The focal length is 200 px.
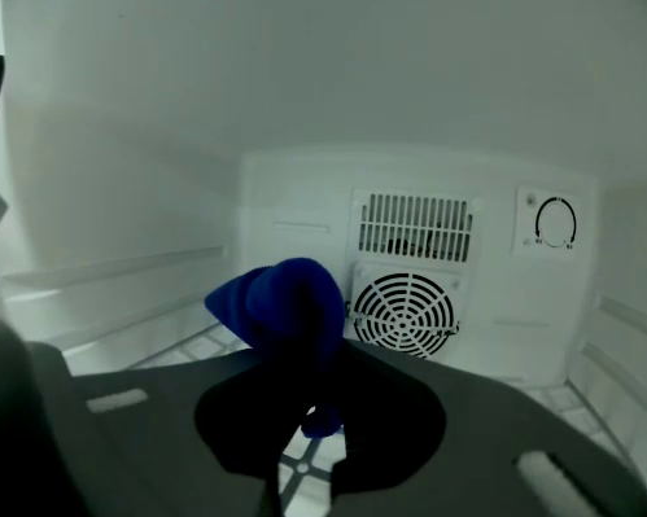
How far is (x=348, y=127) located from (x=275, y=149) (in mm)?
74

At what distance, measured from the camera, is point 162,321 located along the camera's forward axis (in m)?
0.133

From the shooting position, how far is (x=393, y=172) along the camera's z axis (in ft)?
0.449

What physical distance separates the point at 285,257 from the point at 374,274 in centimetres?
8.2

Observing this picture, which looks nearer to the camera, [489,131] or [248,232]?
[489,131]

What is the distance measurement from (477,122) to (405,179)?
6.5cm

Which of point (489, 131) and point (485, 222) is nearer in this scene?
point (489, 131)

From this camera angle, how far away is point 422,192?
0.438 feet

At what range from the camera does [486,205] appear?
0.118 metres

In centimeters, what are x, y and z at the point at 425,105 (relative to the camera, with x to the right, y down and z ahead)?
(5.5, -8.1, 7.9)

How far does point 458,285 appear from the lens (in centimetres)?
13.3

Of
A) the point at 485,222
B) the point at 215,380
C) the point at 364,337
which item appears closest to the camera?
the point at 215,380

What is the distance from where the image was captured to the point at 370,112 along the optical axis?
0.096 m

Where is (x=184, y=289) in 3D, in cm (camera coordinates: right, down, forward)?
(-12.1, 2.9, 15.1)

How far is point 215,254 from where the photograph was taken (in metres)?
0.179

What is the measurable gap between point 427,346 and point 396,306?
47 millimetres

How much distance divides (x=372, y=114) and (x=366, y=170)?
48mm

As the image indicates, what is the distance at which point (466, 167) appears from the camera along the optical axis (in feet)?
0.383

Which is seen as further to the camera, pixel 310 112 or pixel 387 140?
pixel 387 140

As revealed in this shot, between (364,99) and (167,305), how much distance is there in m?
0.202

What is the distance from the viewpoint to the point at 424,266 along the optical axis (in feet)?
0.464

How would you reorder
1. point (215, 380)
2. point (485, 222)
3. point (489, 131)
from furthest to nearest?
1. point (485, 222)
2. point (489, 131)
3. point (215, 380)

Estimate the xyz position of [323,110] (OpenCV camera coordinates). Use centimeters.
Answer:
(0.0, -8.9, 10.0)
